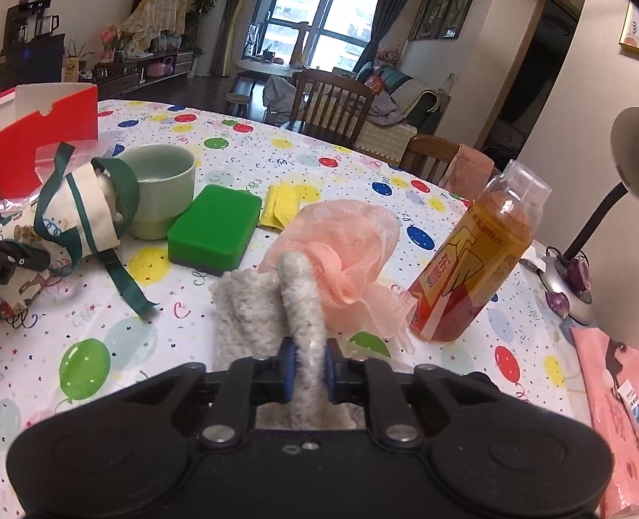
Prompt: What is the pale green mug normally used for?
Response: holding drinks

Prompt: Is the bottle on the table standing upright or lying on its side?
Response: The bottle is standing upright.

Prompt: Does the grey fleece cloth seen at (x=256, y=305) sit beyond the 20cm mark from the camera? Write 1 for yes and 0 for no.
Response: 0

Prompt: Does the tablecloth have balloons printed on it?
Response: Yes, the tablecloth is printed with colourful balloons.

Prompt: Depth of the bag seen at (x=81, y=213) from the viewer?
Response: 18.4cm.

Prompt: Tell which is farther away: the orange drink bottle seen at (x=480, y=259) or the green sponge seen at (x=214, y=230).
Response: The green sponge.

